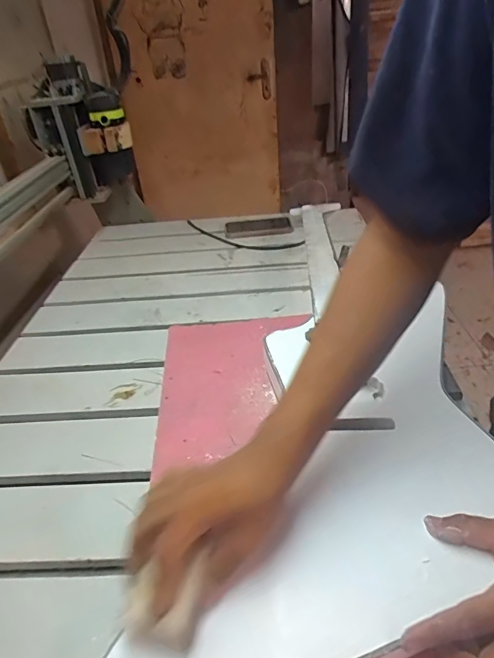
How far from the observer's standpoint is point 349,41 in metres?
2.07

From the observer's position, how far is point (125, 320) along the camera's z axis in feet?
2.60

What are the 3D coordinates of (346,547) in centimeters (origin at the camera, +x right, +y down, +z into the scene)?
(8.4, 18.7, 37.4)

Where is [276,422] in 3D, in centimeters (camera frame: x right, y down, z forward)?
(2.5, 7.9, 37.2)

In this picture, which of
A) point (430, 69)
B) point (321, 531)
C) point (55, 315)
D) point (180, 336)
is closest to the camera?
point (430, 69)

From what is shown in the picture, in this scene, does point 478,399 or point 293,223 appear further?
point 478,399

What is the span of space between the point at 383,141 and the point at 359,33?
2167 millimetres

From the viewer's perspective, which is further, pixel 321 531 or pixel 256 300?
pixel 256 300

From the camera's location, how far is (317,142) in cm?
226.7

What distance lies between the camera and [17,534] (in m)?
0.46

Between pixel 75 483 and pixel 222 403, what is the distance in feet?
0.65

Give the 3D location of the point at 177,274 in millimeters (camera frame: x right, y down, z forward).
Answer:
(-145, -113, 916)

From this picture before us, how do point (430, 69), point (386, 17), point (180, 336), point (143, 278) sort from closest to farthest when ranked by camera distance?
point (430, 69) < point (180, 336) < point (143, 278) < point (386, 17)

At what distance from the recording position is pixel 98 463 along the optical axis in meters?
0.53

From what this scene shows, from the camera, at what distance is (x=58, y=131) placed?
0.95 m

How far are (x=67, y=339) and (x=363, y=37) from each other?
2.12 m

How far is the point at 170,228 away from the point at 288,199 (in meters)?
1.35

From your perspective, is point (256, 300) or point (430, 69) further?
point (256, 300)

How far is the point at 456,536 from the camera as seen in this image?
359 mm

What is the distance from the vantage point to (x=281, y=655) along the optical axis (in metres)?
0.32

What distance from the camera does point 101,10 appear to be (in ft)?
6.15

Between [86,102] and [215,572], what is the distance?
36.76 inches

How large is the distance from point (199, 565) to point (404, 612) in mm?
158
